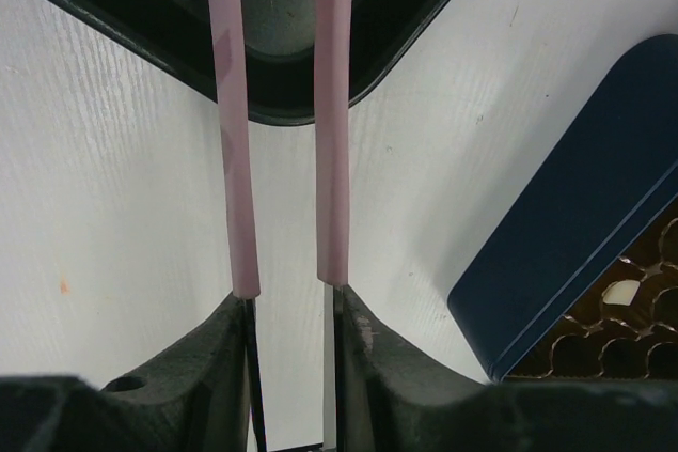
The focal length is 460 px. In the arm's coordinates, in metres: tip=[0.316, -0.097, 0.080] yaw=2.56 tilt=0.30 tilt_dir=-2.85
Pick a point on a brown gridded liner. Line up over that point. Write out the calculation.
Brown gridded liner: at (656, 339)
Where the gripper would land: (263, 176)
Error right in the picture ≈ 0.236 m
Error up in the picture ≈ -0.125 m
Picture right, in the arm's axes = (cos(yaw), sin(yaw)) = (cos(2.56), sin(2.56)) = (-0.836, 0.549)
Picture up, in the arm's axes = (-sin(yaw), cos(yaw)) = (-0.549, -0.836)
Move = error right · picture right + error up · picture up = 0.236 · (-0.836, 0.549) + (-0.125) · (-0.549, -0.836) = (-0.129, 0.234) m
Goal = tip + move = (0.316, -0.097) + (-0.129, 0.234) = (0.187, 0.137) m
Distance to move = √((-0.129)² + 0.234²) = 0.267 m
Lined up before moving (within 0.02 m)? 0.267 ≥ 0.02, so no
